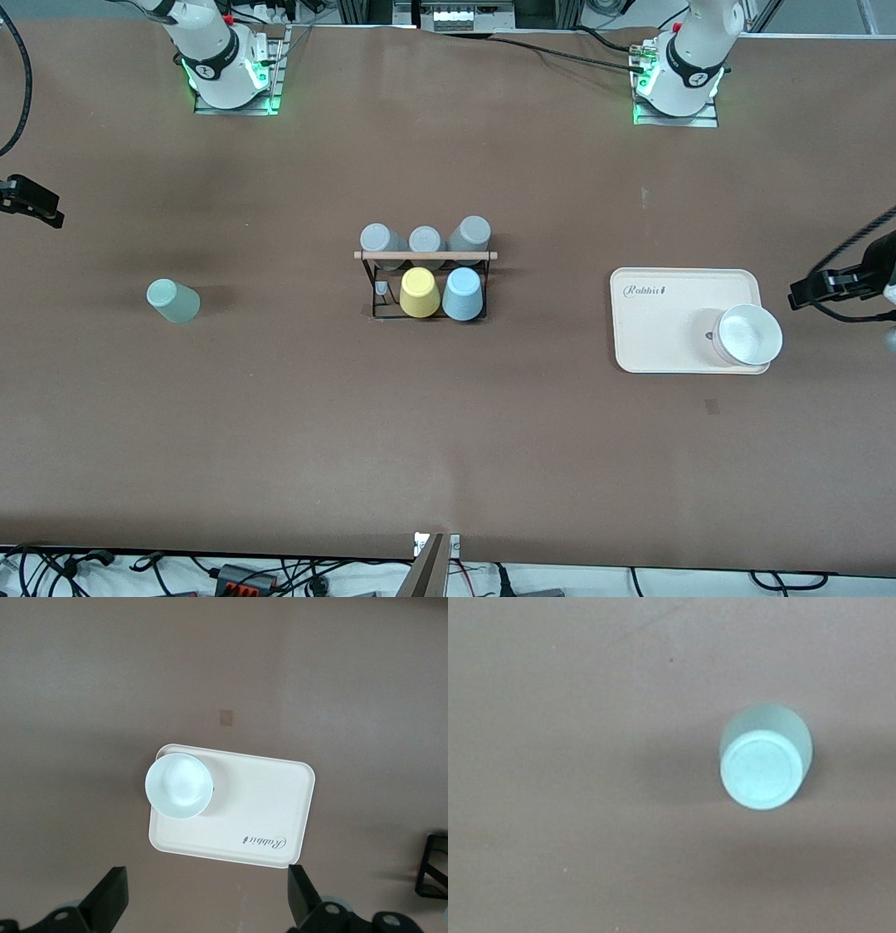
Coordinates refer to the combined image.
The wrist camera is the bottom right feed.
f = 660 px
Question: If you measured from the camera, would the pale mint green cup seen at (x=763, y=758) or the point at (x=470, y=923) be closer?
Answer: The pale mint green cup seen at (x=763, y=758), I think.

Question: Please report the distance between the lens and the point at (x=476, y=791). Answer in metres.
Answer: Somewhere near 0.580 metres.

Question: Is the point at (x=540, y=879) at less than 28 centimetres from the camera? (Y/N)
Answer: N

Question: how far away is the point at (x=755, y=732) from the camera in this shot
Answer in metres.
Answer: Somewhere near 0.444 metres.

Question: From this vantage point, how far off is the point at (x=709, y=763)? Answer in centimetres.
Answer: It's about 54.0 centimetres away.

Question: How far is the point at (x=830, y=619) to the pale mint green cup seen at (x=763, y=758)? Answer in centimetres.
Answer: I'd say 13.6 centimetres.

